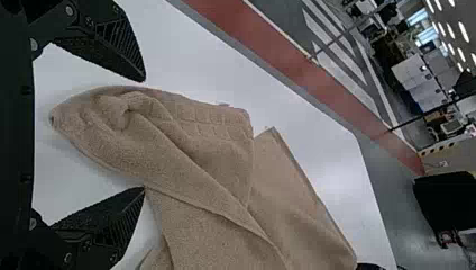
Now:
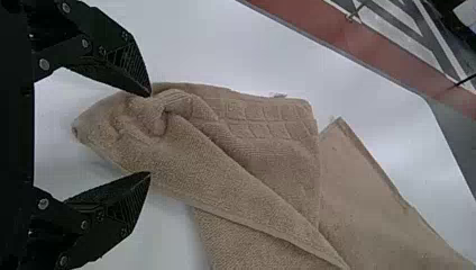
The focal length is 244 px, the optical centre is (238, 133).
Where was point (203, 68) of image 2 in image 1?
[181, 83]
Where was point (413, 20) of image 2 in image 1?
[361, 71]
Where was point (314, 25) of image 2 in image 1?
[278, 60]
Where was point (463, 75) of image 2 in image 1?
[395, 123]
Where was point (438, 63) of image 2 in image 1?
[377, 110]
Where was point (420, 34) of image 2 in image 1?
[365, 83]
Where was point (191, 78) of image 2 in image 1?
[170, 89]
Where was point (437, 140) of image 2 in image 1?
[358, 168]
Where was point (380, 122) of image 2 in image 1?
[315, 147]
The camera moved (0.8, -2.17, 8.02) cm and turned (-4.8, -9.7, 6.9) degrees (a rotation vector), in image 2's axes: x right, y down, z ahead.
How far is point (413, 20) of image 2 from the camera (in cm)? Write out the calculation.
Match in image 1: (361, 71)
Lens distortion: small
Corrected for the turn = (361, 71) rotated by (4.8, 9.7, -6.9) degrees = (412, 21)
Parallax in x = 412 - 413 = -1 px, too small to triangulate
Depth by eye ≈ 455.0 cm
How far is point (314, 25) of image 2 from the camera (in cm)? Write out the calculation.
Match in image 1: (278, 60)
Lens distortion: small
Corrected for the turn = (278, 60) rotated by (4.8, 9.7, -6.9) degrees = (313, 26)
Parallax in x = 313 - 314 = -1 px, too small to triangulate
Depth by eye ≈ 244.2 cm
